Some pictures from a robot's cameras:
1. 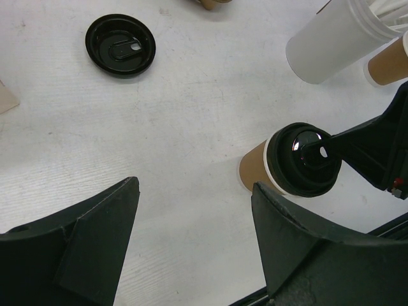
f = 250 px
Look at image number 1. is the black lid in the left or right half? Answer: left
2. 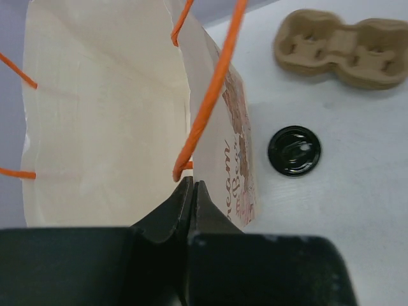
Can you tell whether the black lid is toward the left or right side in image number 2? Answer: right
